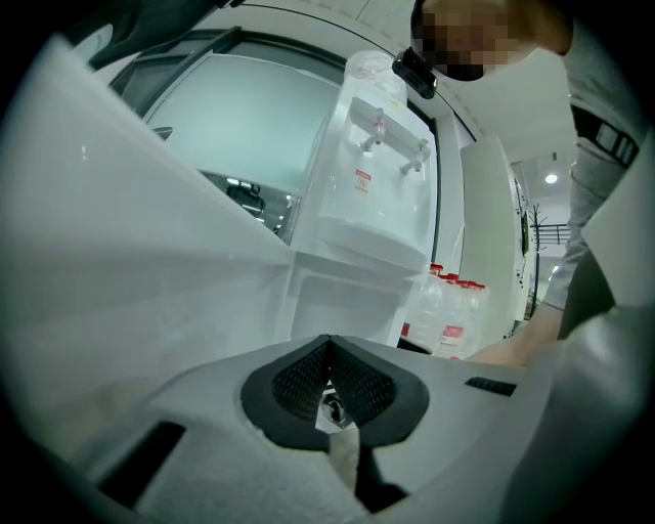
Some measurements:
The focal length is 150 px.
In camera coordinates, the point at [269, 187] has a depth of 865 mm.
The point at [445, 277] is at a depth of 705 mm.
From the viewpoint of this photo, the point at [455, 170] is 1134 mm away.
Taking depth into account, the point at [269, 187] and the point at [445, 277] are 1133 mm apart.
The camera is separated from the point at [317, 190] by 213 mm.
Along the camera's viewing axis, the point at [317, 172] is 212 mm out.
